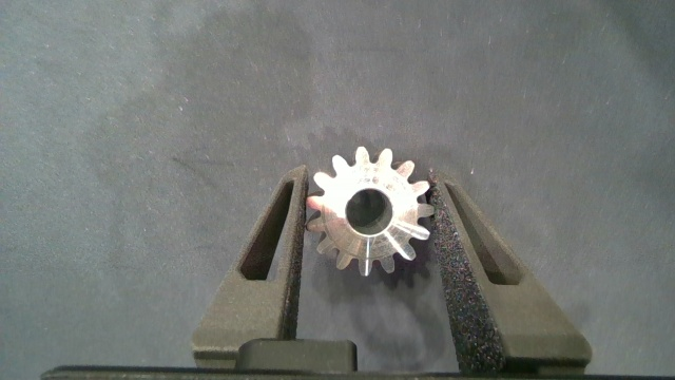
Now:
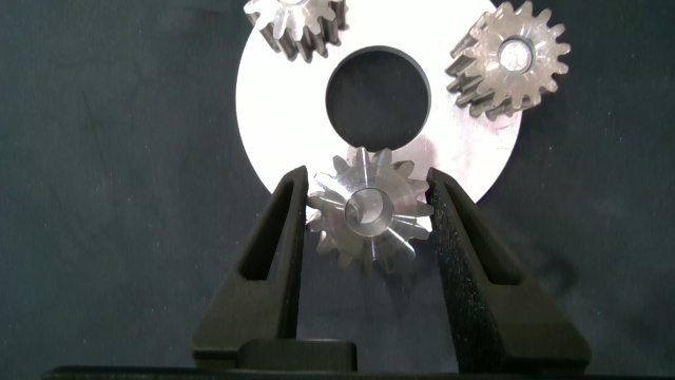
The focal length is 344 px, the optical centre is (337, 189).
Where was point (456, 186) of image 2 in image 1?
on the gripper
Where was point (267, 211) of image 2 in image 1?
on the gripper
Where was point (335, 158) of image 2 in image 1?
moved
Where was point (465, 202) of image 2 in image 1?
on the gripper
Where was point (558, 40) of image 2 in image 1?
out of view
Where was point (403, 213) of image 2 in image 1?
moved
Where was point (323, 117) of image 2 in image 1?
out of view
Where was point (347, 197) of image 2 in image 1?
moved
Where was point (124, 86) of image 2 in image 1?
out of view
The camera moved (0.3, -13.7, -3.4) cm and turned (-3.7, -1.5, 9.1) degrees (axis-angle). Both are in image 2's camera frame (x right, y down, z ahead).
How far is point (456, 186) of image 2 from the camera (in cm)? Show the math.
In image 1: it moves with the camera, so can't triangulate
Estimated depth ≈ 11.1 cm
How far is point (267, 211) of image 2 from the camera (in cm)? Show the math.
In image 1: it moves with the camera, so can't triangulate
Estimated depth ≈ 9.7 cm
